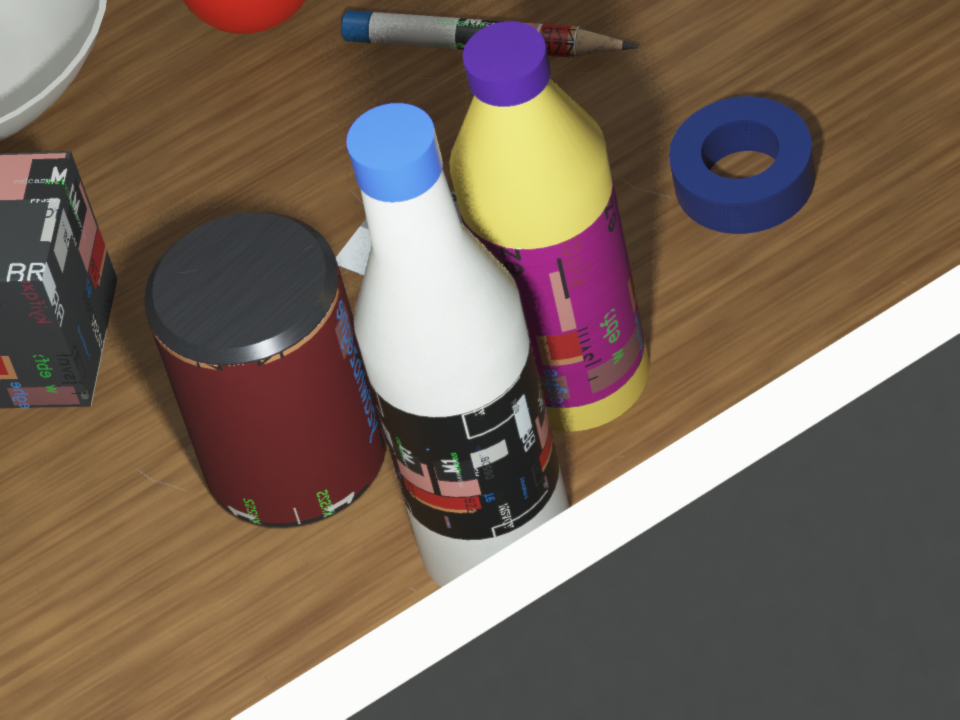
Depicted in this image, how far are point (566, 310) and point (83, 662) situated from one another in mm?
230

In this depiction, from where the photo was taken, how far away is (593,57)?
158.8cm

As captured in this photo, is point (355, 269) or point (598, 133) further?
point (355, 269)

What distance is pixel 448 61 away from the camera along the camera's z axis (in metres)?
1.60

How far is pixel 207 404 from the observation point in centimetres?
139.9

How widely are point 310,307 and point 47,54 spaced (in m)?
0.31

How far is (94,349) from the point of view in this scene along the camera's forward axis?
1516mm

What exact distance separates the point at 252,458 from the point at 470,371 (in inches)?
5.40

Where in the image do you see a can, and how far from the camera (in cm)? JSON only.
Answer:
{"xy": [266, 367], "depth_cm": 137.7}

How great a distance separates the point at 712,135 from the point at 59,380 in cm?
28.3

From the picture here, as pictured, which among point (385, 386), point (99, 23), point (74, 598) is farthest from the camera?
point (99, 23)

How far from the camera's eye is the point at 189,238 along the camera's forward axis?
141.0 cm

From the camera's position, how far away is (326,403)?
4.618 ft

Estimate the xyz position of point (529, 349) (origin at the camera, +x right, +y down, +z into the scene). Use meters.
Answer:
(0.018, -0.004, 1.345)

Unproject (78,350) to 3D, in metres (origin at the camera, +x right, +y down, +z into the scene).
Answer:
(-0.161, -0.004, 1.494)

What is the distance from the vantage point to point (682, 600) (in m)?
1.09

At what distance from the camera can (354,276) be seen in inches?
60.33

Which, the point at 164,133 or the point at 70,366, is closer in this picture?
the point at 70,366
